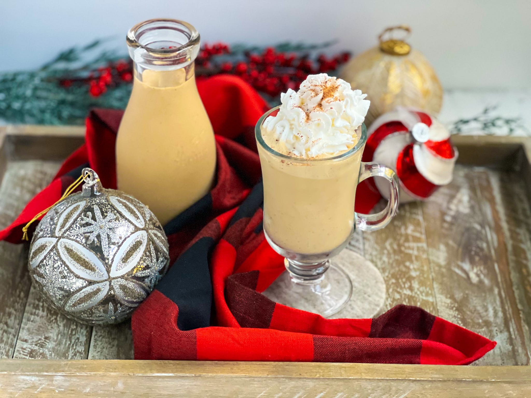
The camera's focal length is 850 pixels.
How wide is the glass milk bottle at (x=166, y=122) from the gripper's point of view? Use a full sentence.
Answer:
In reality, the glass milk bottle at (x=166, y=122) is 0.07 metres wide.
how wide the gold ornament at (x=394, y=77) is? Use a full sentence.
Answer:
For the gold ornament at (x=394, y=77), the width is 0.10 metres.
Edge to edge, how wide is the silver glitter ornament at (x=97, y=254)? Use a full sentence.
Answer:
Side to side, the width of the silver glitter ornament at (x=97, y=254) is about 0.09 metres.
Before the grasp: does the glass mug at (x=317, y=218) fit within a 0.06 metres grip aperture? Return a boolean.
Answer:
false
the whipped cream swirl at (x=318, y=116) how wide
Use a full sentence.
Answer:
For the whipped cream swirl at (x=318, y=116), the width is 0.07 metres.
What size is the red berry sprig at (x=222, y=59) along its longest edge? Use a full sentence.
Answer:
Along its longest axis, the red berry sprig at (x=222, y=59) measures 0.30 metres.
